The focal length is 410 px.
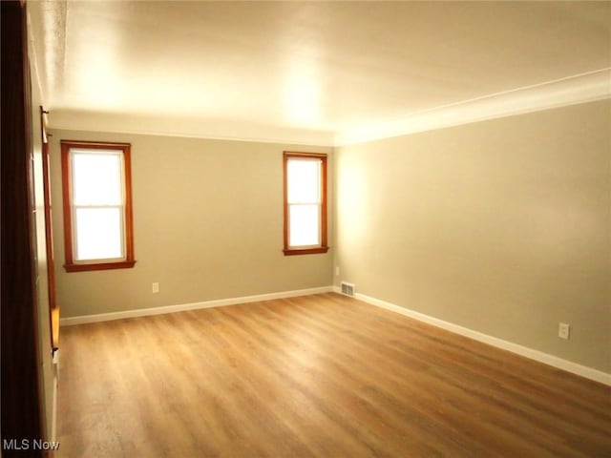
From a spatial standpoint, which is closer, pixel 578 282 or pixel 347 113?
pixel 578 282

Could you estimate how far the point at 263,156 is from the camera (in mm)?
5902

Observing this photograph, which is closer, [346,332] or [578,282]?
[578,282]

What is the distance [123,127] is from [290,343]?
129 inches

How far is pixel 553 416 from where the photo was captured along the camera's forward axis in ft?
9.14

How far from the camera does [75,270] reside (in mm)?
4789

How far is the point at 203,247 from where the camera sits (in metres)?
5.54

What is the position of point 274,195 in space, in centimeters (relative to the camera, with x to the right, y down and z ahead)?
(-46, -50, 603)

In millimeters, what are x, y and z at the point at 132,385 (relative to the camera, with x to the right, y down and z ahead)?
(-1401, 1270, 3307)

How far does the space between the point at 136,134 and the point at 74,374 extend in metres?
2.88

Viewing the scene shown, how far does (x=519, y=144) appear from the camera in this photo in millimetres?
3848

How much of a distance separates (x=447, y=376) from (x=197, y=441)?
2.06 metres

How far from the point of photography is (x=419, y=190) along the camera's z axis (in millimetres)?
4961

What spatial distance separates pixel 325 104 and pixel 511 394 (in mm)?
3106

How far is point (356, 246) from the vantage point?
609 cm

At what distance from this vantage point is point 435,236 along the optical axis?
188 inches

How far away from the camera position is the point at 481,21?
223cm

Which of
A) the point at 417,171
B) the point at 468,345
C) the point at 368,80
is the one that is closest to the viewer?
the point at 368,80

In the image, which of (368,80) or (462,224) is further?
(462,224)

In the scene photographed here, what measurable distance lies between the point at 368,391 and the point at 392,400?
22 cm

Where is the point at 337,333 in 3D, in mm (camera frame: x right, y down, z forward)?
(359, 1172, 4586)

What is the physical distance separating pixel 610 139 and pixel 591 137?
14 centimetres

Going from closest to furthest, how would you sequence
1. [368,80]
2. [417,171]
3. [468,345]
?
1. [368,80]
2. [468,345]
3. [417,171]
